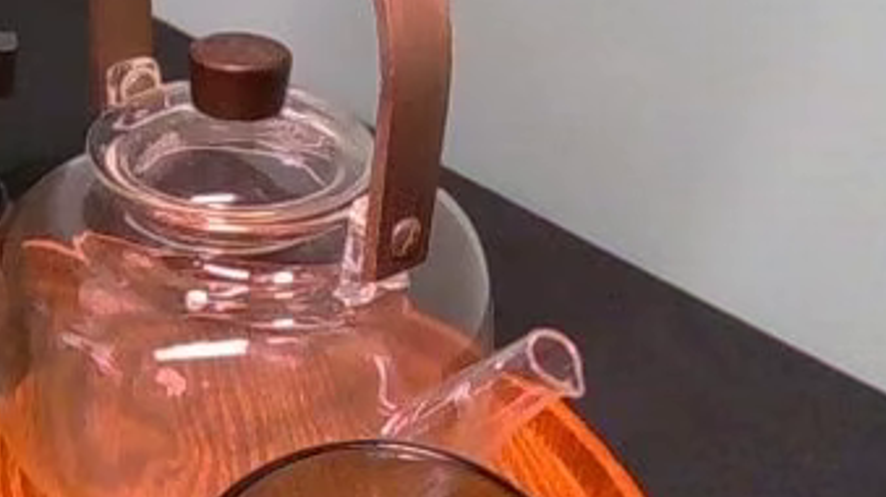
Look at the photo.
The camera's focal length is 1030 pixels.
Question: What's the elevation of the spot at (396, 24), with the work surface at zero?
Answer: 14.6 cm.

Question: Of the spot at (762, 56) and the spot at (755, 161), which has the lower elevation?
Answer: The spot at (755, 161).

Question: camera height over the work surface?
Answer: 20.6 cm.

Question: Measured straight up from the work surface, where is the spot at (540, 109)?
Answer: 4.3 cm.

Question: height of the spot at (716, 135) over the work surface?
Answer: 6.1 cm.

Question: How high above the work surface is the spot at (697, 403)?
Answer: 0.0 cm.

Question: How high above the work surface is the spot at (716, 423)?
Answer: 0.0 cm.

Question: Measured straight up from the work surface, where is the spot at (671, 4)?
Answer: 10.4 cm.

